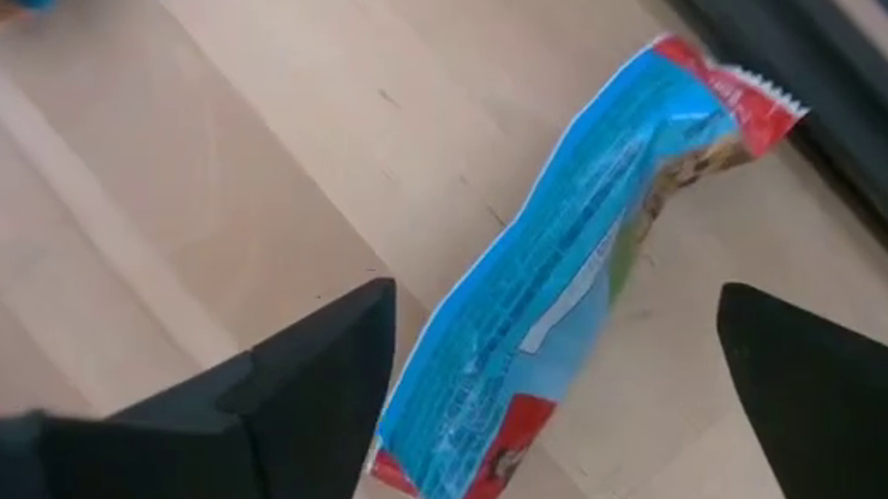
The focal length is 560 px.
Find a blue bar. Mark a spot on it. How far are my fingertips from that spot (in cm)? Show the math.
Where the fingertips would meet: pixel (566, 314), depth: about 10.9 cm
Blue bar: pixel (564, 275), depth: about 12.0 cm
Forward = object depth - fingertip depth = 12.0 - 10.9 = 1.1 cm
Right of the fingertips: about 0.1 cm
Down from the fingertips: about -0.7 cm
Straight-line distance = sqrt(forward^2 + right^2 + down^2) = sqrt(1.1^2 + 0.1^2 + (-0.7)^2) = 1.3 cm
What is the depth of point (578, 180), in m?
0.118
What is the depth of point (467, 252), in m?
0.147
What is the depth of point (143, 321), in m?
0.158
